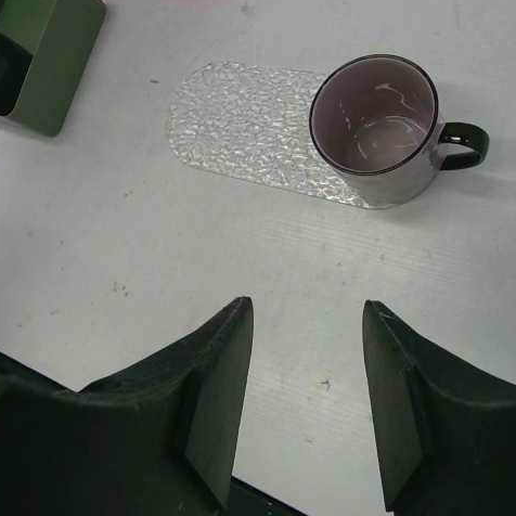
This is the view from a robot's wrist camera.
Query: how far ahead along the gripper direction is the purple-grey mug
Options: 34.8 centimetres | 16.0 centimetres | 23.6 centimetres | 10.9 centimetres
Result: 23.6 centimetres
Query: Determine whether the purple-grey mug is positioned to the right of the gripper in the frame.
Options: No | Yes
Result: Yes
